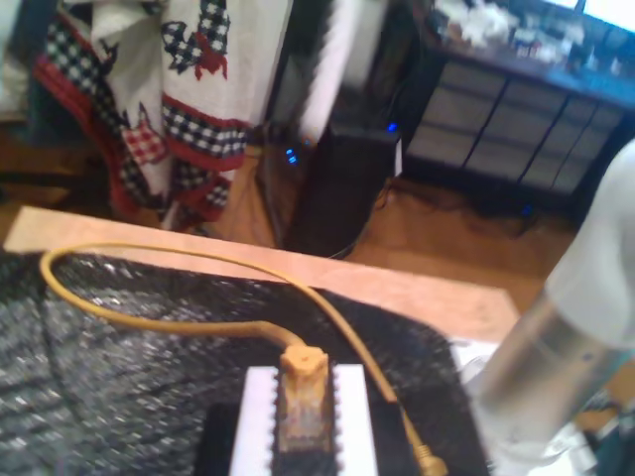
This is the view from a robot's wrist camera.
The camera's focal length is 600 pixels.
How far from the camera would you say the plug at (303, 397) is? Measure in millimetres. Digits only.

126

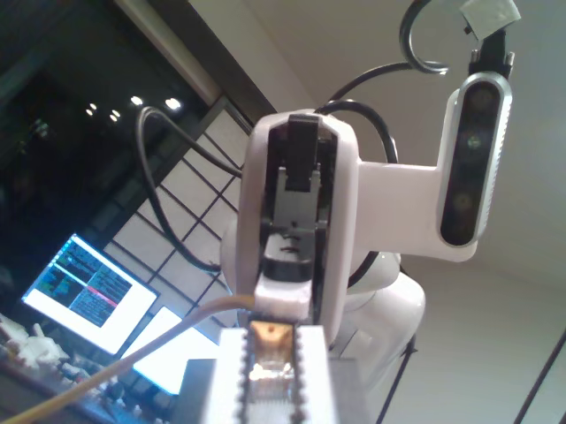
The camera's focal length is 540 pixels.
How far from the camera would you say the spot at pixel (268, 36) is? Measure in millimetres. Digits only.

2976

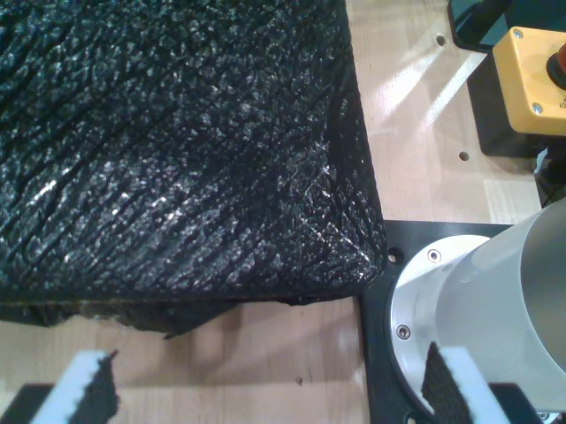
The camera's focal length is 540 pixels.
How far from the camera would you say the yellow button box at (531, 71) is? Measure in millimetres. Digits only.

350

